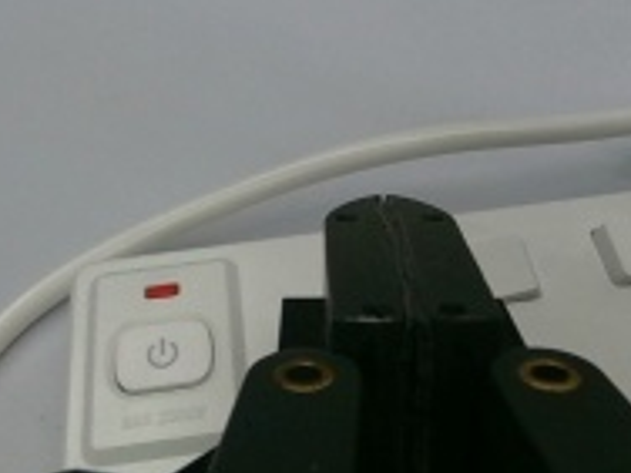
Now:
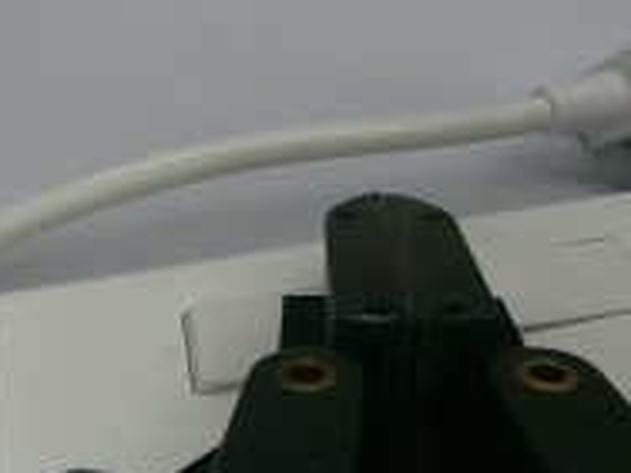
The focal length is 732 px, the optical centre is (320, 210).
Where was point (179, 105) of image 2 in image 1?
[347, 109]
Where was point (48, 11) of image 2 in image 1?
[236, 33]
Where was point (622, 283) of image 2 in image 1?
out of view
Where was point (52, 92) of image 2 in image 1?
[244, 98]
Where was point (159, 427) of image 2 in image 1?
hidden
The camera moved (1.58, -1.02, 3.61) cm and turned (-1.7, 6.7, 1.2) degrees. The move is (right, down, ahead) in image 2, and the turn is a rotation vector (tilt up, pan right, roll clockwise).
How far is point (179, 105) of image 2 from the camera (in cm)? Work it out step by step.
Match in image 1: (347, 109)
Lens distortion: small
Corrected for the turn = (347, 109) rotated by (1.7, -6.7, -1.2) degrees = (259, 87)
Disparity in x = 259 − 179 = 80 px
Pixels from centre = 259 − 320 = -61 px
Depth = (focal length × move right − pixels from centre × move ahead) ÷ disparity = (732 × 1.58 − (-61) × 3.61) ÷ 80 = (1156.56 − (-220.21)) ÷ 80 = 1376.77 ÷ 80 = 17.2 cm
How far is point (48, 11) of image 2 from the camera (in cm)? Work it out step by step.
Match in image 1: (236, 33)
Lens distortion: small
Corrected for the turn = (236, 33) rotated by (1.7, -6.7, -1.2) degrees = (143, 9)
Disparity in x = 143 − 48 = 95 px
Pixels from centre = 143 − 320 = -177 px
Depth = (focal length × move right − pixels from centre × move ahead) ÷ disparity = (732 × 1.58 − (-177) × 3.61) ÷ 95 = (1156.56 − (-638.97)) ÷ 95 = 1795.53 ÷ 95 = 18.9 cm
